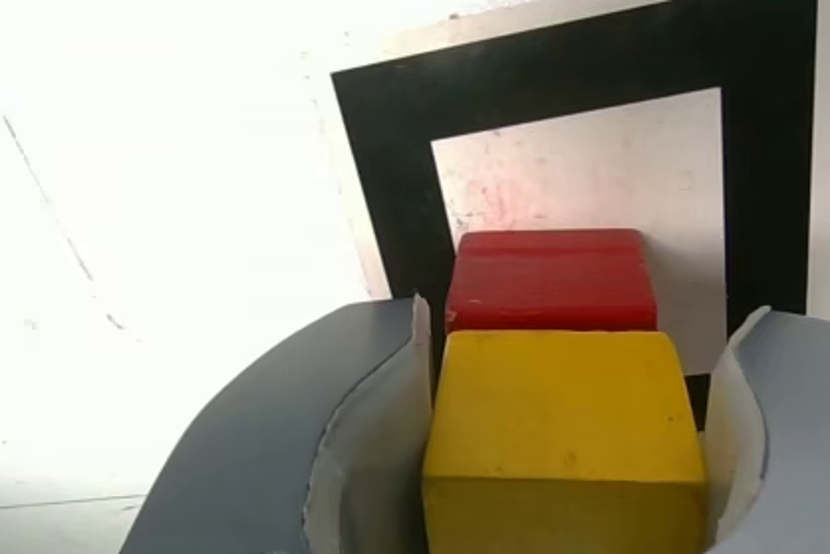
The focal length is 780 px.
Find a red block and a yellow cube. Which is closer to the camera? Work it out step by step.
Red block: at (519, 278), depth ≈ 15.8 cm
Yellow cube: at (562, 461), depth ≈ 11.0 cm
Compare the depths: 11.0 < 15.8
Answer: yellow cube
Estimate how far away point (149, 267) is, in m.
0.198
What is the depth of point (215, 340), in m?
0.208
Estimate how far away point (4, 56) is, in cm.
17.2
